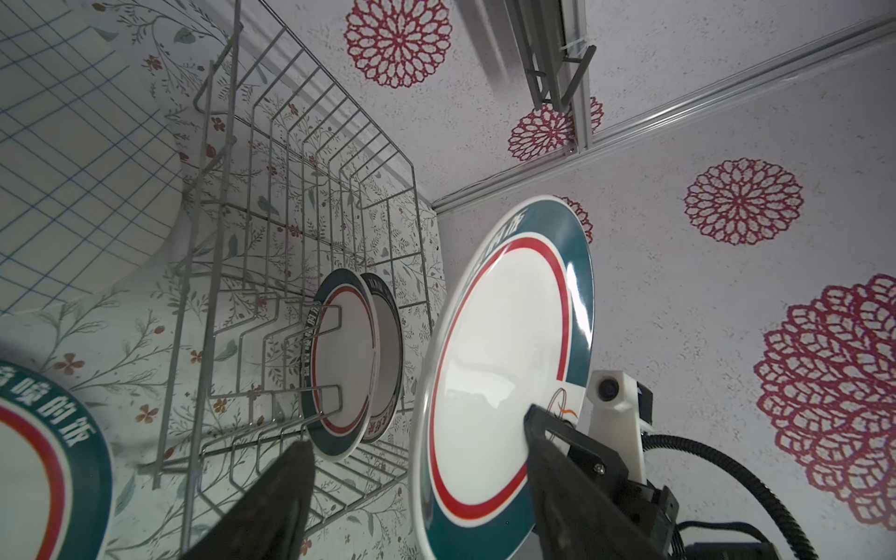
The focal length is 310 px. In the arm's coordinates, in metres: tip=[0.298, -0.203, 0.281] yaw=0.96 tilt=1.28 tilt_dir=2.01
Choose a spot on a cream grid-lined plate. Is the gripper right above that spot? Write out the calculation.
Cream grid-lined plate: at (88, 152)
Spot straight below the gripper: (91, 465)
Offset right in the picture ≈ -0.078 m
Offset up in the picture ≈ 0.211 m
Picture right, in the arm's axes = (cos(yaw), sin(yaw)) = (cos(0.96), sin(0.96)) = (0.574, 0.819)
Picture up, in the arm's axes = (-sin(yaw), cos(yaw)) = (-0.819, 0.574)
Move = offset right × picture right + offset up × picture up = -0.078 × (0.574, 0.819) + 0.211 × (-0.819, 0.574) = (-0.218, 0.057) m
New position = tip + move = (0.298, -0.203) + (-0.218, 0.057) = (0.080, -0.146) m
Distance to move = √((-0.218)² + 0.057²) = 0.225 m
Lined up (within 0.02 m)? 0.225 ≥ 0.02, so no
